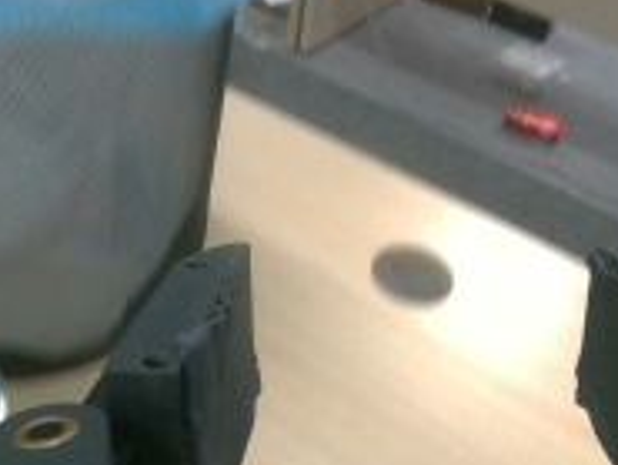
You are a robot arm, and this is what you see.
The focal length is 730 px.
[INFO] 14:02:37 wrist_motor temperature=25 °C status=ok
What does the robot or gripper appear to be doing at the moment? Hovering open over a table
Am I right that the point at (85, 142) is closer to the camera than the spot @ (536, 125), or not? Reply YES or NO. YES
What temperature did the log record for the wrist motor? 25 °C
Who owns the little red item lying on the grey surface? The photo can't tell me that
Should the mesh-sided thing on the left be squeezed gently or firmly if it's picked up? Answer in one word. Gently
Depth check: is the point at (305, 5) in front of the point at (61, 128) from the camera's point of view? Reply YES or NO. NO
